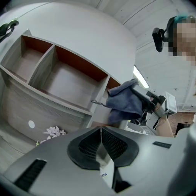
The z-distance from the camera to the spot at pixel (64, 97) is 12 in.
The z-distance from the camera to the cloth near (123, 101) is 7 in.
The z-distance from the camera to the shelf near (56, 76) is 11 in.
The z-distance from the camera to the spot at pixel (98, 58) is 16 in.
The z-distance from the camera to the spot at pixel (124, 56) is 21 in.
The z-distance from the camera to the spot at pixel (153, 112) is 5 in.
